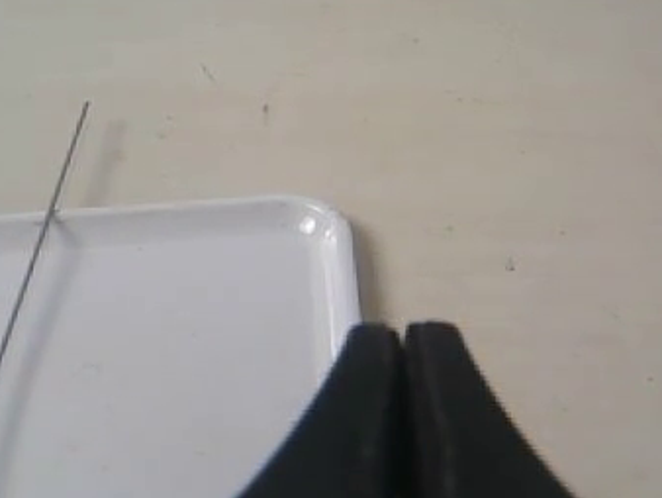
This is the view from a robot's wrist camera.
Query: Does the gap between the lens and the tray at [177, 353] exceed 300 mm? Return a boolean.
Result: true
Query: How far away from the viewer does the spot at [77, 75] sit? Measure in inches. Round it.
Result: 22 in
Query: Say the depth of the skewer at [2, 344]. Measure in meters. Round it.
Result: 0.39 m
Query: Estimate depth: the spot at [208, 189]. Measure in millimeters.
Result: 469 mm
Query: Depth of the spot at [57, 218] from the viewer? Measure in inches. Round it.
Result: 17 in
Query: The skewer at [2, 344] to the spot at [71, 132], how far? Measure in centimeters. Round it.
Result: 16 cm
